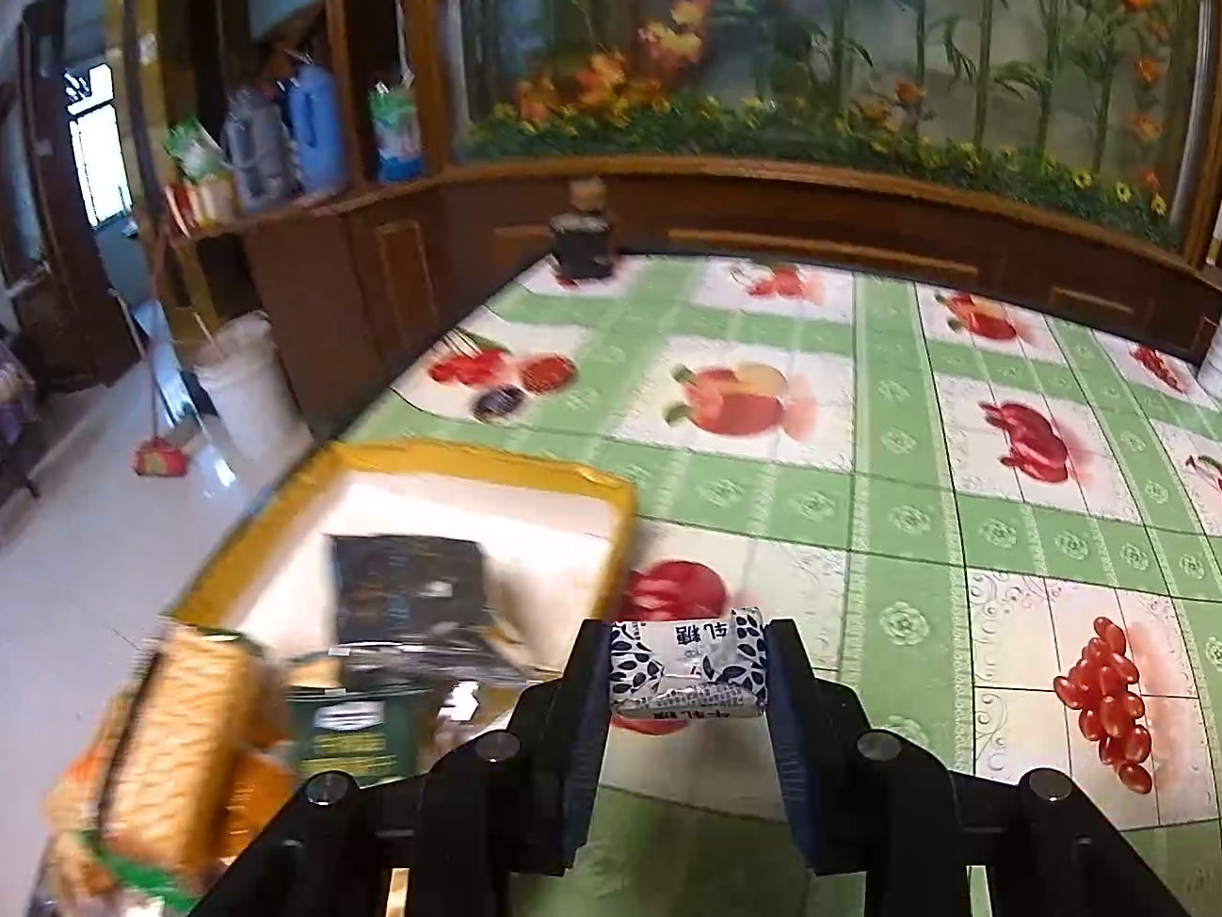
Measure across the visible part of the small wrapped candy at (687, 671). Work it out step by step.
Actual span ≈ 2.1 cm
Edge pixels: (684, 620), (691, 719)
Apparent span = √((691 - 684)² + (719 - 620)²) = 99 px
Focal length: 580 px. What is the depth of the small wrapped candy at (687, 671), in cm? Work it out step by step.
Distance from the camera = focal length × actual span / apparent span = 580 × 2.1 / 99 = 12.3 cm
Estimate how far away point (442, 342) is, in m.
0.410
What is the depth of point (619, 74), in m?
0.974
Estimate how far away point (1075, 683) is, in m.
0.207
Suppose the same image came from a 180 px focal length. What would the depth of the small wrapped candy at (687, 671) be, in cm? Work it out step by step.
Distance from the camera = focal length × actual span / apparent span = 180 × 2.1 / 99 = 3.8 cm
